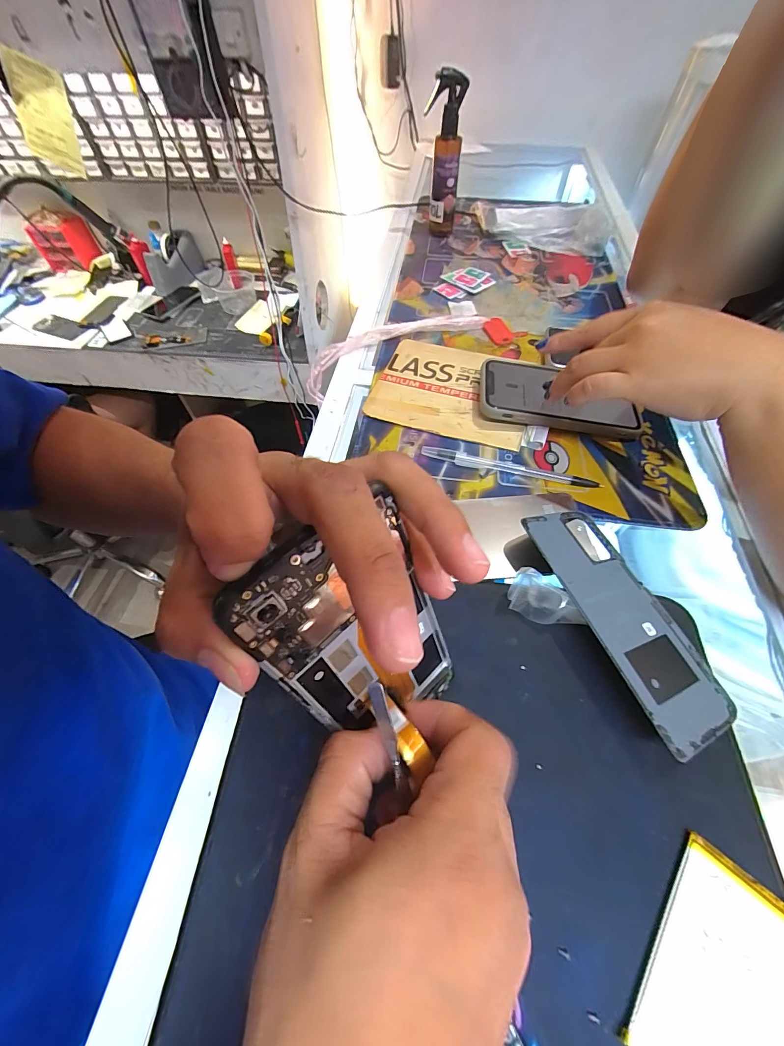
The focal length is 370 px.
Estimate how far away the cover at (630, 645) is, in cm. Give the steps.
Edges: (555, 512), (709, 745)
True size across the view ≈ 18.6 cm
Apparent size = sqrt((709 - 555)^2 + (745 - 512)^2) = 279 px
Depth = focal length * true size / apparent size = 370 * 18.6 / 279 = 24.7 cm
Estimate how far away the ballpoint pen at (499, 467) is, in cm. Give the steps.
Edges: (421, 450), (599, 487)
True size across the view ≈ 15.9 cm
Apparent size = sqrt((599 - 421)^2 + (487 - 450)^2) = 182 px
Depth = focal length * true size / apparent size = 370 * 15.9 / 182 = 32.3 cm
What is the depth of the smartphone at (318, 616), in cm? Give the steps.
Edges: (289, 532), (371, 723)
True size across the view ≈ 9.4 cm
Apparent size = sqrt((371 - 289)^2 + (723 - 532)^2) = 208 px
Depth = focal length * true size / apparent size = 370 * 9.4 / 208 = 16.7 cm
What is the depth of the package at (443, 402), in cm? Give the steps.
Edges: (368, 393), (524, 429)
True size across the view ≈ 16.7 cm
Apparent size = sqrt((524 - 368)^2 + (429 - 393)^2) = 160 px
Depth = focal length * true size / apparent size = 370 * 16.7 / 160 = 38.6 cm
